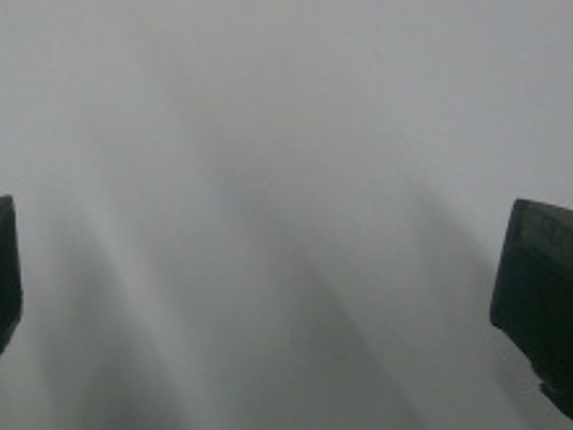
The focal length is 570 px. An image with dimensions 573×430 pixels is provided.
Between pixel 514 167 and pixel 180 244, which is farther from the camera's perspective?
pixel 514 167

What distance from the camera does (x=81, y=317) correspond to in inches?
4.89

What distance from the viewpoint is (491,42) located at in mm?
177

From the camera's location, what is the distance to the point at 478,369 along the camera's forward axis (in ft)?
0.444

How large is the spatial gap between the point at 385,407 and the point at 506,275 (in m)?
0.047

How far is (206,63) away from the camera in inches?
6.23

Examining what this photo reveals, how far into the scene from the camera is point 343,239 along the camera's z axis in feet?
0.469

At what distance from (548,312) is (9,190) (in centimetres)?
11.8

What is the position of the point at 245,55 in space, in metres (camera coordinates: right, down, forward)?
(-0.012, -0.046, 0.162)

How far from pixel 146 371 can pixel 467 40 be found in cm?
13.3

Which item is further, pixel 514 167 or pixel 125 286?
pixel 514 167

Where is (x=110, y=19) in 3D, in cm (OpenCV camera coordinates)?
(-5.2, -5.8, 15.9)

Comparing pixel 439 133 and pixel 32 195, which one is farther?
pixel 439 133

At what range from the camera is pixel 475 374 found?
135 mm

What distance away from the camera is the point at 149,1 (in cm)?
16.4

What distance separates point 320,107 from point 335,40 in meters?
0.025

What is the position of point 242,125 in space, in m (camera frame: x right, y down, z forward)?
(-0.012, -0.024, 0.152)

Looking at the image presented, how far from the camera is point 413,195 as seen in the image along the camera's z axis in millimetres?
151

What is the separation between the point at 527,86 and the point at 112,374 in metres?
0.138

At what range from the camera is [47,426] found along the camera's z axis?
11.4cm
